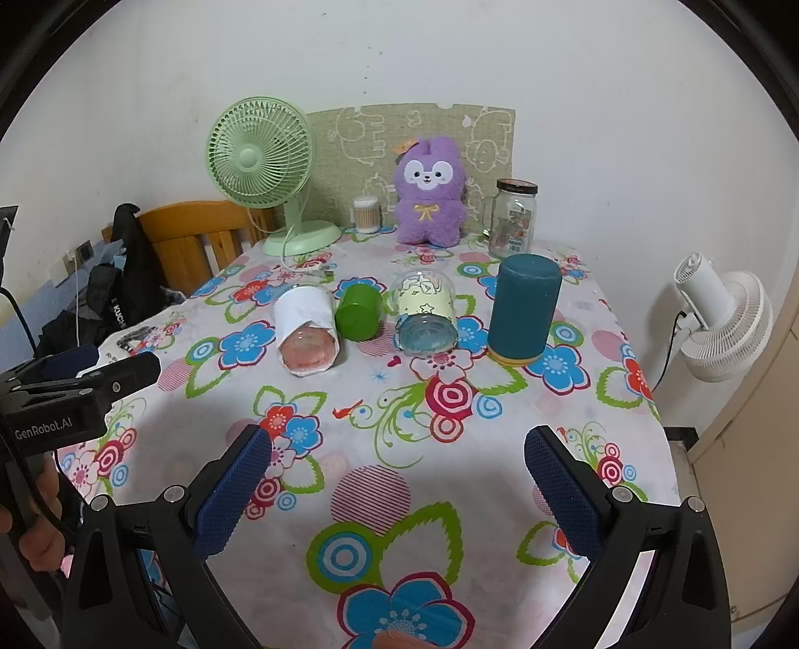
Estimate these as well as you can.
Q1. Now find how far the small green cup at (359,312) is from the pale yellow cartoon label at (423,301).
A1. Somewhere around 2.8 inches.

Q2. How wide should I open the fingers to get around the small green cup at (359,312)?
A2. Just about 2.0 inches.

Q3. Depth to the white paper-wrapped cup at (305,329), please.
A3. 11.0 inches or so.

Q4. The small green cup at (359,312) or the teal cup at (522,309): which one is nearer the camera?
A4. I'd say the teal cup.

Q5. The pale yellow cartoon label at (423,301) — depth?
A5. Around 11.7 inches.

